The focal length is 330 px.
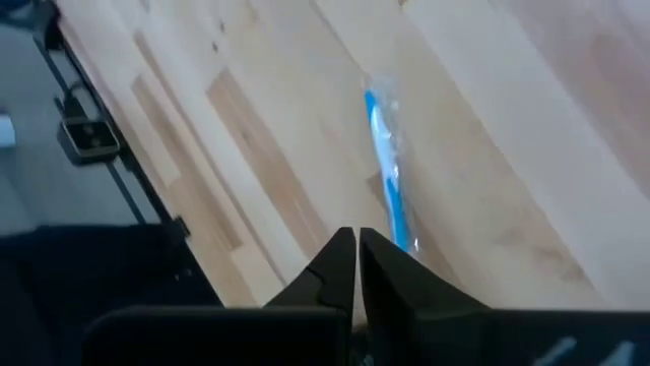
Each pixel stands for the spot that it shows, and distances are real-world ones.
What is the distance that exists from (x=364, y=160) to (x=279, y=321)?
0.711 feet

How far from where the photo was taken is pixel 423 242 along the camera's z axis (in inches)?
9.40

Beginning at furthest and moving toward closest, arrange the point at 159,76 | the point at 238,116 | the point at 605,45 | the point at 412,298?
the point at 159,76
the point at 238,116
the point at 605,45
the point at 412,298

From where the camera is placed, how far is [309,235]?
288 millimetres

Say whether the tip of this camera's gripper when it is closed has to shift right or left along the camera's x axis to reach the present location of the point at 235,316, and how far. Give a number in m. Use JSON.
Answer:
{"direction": "left", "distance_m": 0.020}

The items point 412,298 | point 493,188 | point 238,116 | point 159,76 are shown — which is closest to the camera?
point 412,298

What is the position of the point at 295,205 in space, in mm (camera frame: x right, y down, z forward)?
(-26, 19, 288)

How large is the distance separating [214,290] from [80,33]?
33.5cm

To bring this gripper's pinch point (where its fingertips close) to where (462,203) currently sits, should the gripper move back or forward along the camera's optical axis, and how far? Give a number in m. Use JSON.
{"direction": "forward", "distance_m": 0.110}

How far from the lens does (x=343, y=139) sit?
250 mm

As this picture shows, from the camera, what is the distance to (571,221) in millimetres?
192

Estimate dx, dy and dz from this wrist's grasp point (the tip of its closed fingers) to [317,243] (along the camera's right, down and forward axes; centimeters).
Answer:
(-1.7, 3.3, 17.7)

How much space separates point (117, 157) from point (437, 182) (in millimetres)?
356

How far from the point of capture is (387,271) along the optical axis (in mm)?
73

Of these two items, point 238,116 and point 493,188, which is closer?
point 493,188

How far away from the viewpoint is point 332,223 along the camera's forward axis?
27.3 cm

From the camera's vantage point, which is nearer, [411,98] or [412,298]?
[412,298]

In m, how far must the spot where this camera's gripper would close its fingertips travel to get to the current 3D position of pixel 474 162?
0.136

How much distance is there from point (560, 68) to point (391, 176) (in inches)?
4.46

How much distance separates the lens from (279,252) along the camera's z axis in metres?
0.310

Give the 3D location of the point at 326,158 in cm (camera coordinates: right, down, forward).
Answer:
(0.1, -2.1, 26.1)

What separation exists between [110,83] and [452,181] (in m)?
0.383

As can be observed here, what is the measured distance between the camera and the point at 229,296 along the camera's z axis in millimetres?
361

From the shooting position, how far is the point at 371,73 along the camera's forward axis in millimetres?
229

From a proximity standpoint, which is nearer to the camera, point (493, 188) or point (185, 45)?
point (493, 188)

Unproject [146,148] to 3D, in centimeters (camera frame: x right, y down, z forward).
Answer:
(-20.1, -4.0, 37.1)

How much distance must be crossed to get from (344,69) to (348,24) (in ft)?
0.097
